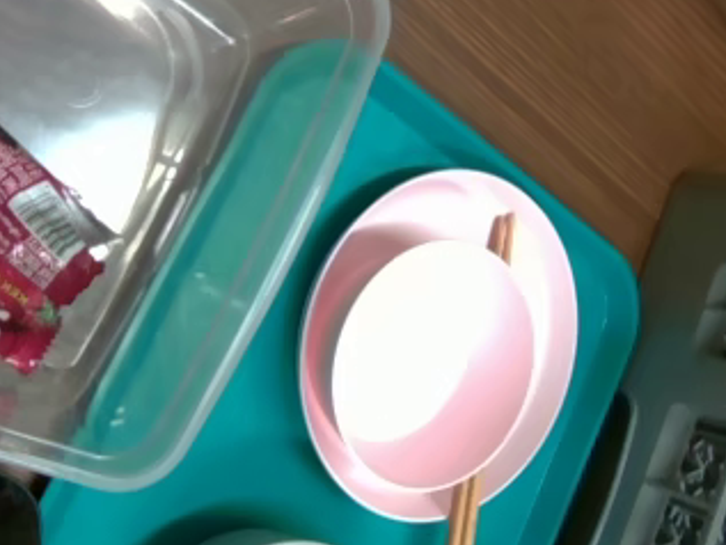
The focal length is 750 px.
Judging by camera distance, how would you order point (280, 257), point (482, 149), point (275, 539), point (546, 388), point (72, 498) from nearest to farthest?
1. point (280, 257)
2. point (72, 498)
3. point (275, 539)
4. point (482, 149)
5. point (546, 388)

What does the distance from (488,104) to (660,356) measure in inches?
7.86

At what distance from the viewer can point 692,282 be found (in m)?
0.476

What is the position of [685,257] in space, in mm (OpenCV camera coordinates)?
(216, -10, 487)

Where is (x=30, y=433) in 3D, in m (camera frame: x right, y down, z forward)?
(-0.130, 0.063, 0.297)

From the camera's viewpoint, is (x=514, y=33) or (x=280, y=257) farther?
(x=514, y=33)

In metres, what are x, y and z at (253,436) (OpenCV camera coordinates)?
(-0.052, 0.078, 0.355)

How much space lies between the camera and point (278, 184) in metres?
0.258

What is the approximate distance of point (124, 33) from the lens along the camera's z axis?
0.305 metres

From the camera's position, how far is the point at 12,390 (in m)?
0.295

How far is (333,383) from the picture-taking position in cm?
34.0

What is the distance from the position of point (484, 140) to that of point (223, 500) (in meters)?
0.224

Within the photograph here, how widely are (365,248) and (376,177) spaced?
0.124ft

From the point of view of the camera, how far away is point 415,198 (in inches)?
15.00

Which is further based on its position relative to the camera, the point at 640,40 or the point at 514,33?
the point at 640,40

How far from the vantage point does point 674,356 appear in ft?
1.529

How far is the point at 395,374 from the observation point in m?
0.390

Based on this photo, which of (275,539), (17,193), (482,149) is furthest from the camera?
(482,149)

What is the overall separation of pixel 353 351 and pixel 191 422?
0.152 m

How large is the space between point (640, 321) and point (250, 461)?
0.280 meters

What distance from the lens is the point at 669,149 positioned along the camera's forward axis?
51.2 cm

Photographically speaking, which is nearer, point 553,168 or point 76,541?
point 76,541

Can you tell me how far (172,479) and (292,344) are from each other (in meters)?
0.081
